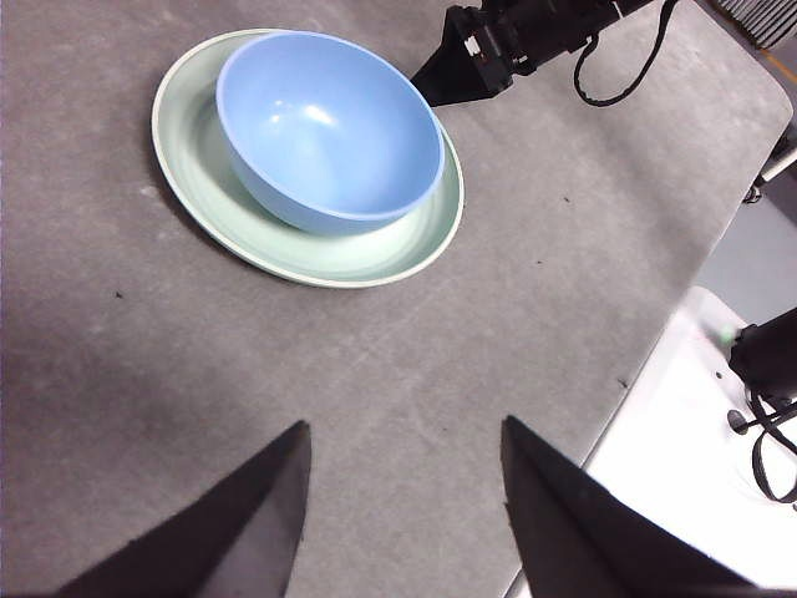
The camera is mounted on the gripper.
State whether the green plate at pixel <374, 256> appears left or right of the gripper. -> left
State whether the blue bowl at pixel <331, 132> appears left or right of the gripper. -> left
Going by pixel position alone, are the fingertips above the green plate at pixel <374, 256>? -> no
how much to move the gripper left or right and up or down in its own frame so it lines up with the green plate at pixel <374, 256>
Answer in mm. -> left by 23, down by 31
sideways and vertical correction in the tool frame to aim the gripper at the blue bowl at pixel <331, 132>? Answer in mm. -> left by 54, up by 42
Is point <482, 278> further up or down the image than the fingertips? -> up
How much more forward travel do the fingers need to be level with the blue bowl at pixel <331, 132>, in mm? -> 307
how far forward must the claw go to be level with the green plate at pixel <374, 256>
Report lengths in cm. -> 24.9
